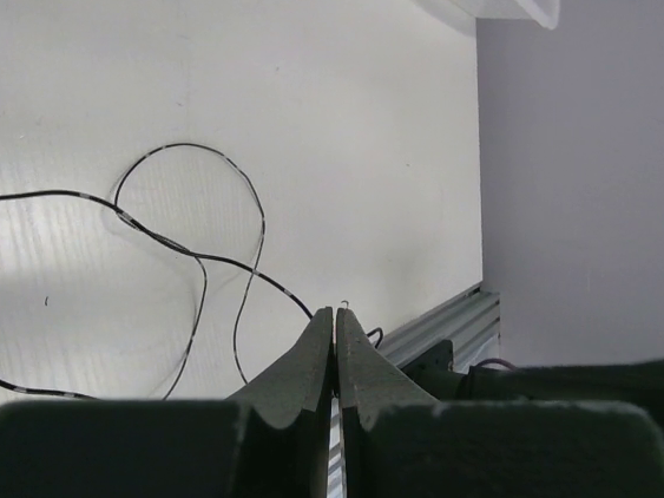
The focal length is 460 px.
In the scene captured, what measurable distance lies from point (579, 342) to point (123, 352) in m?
0.714

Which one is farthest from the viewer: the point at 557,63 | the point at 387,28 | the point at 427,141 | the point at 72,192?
the point at 557,63

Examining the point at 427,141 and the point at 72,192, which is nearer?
the point at 72,192

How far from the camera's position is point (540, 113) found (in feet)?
2.397

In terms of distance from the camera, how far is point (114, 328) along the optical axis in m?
0.272

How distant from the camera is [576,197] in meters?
0.718

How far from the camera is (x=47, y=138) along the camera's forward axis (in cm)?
24.4

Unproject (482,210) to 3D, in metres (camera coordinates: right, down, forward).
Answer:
(0.259, -0.065, 0.808)

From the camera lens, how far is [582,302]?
0.734 meters

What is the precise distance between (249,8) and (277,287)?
214 millimetres

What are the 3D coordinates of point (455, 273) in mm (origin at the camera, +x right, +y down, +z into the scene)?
(174, 36, 660)

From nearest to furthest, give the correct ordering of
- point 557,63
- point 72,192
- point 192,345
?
point 72,192 → point 192,345 → point 557,63

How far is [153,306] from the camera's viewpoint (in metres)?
0.291

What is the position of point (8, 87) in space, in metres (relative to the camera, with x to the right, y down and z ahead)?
(-0.161, -0.080, 0.231)

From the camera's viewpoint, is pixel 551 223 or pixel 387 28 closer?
pixel 387 28

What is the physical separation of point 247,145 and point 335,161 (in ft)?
0.349

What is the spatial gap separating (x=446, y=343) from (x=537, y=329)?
0.253 m

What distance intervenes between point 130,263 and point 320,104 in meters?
0.222

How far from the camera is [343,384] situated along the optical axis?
0.289 feet

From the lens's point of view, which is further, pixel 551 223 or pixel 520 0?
pixel 551 223

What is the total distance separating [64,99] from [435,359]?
50.2 centimetres

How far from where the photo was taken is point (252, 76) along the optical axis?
353mm

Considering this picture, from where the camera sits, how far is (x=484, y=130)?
786 mm
